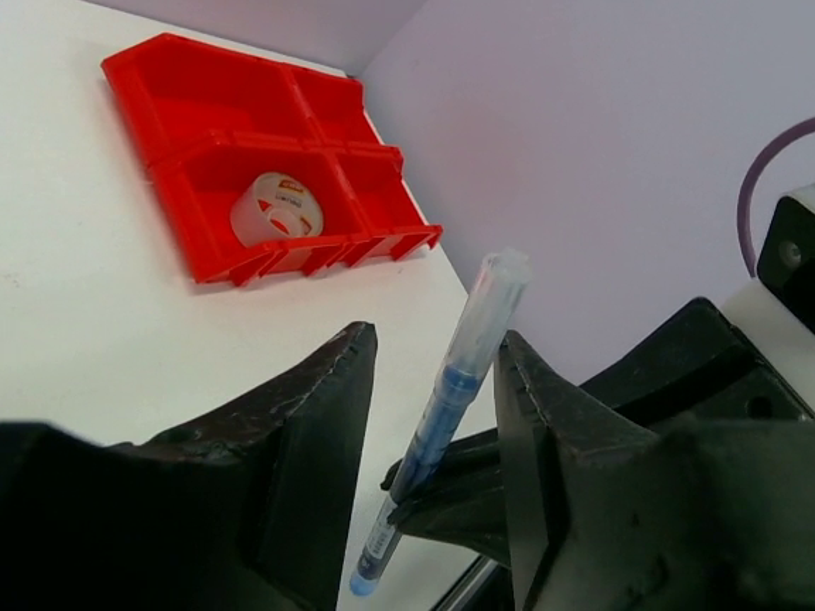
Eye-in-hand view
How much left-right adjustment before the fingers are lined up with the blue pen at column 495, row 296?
Right 0.6 inches
